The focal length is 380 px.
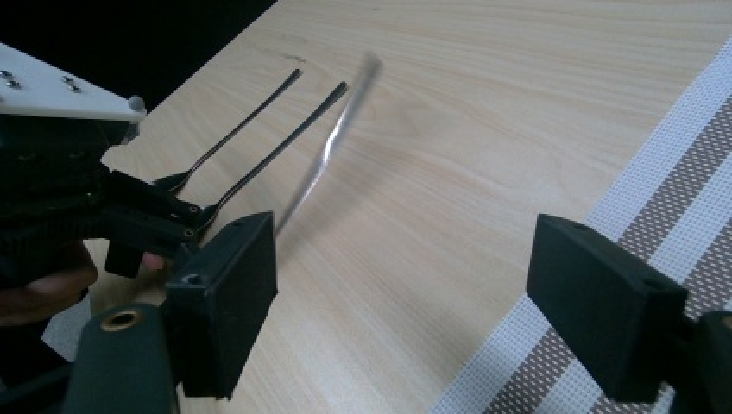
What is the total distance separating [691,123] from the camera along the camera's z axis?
0.152 m

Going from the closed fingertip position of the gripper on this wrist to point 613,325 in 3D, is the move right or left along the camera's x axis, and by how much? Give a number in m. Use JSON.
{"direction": "right", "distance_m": 0.037}

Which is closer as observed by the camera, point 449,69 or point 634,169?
point 634,169

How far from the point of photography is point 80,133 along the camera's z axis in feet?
0.577

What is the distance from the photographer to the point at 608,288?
0.070 m

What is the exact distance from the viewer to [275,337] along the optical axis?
0.184 m

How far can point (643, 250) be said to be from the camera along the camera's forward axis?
0.133 metres

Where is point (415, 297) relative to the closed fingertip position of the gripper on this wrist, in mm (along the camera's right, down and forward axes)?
(13, 33, 51)

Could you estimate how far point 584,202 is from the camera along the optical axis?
0.504 ft

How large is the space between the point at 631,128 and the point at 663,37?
0.202ft

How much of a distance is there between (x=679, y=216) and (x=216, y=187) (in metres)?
0.279

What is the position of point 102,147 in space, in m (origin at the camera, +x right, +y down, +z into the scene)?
(-0.130, -0.029, 0.184)

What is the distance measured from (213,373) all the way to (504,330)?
111 millimetres

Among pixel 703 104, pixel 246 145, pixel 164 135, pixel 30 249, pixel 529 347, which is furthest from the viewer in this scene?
pixel 164 135

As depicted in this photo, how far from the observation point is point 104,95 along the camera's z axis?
17.9 cm

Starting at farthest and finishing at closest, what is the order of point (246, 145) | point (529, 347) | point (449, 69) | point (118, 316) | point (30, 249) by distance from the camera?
1. point (246, 145)
2. point (449, 69)
3. point (30, 249)
4. point (529, 347)
5. point (118, 316)

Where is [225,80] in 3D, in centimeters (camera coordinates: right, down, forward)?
(-15.7, -14.2, 41.9)

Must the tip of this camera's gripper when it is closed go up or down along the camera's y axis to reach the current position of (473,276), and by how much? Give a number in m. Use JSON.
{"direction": "down", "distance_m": 0.023}

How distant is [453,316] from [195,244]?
0.152m

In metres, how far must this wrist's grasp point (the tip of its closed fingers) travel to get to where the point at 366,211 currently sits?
0.094

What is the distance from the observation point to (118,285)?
27.6 centimetres

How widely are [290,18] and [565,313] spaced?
0.456 meters

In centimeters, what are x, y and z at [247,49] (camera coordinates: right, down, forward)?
(-14.0, -18.8, 44.7)

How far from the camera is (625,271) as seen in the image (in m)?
0.067

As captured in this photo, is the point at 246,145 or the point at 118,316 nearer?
the point at 118,316

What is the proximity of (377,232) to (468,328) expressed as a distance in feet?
0.225
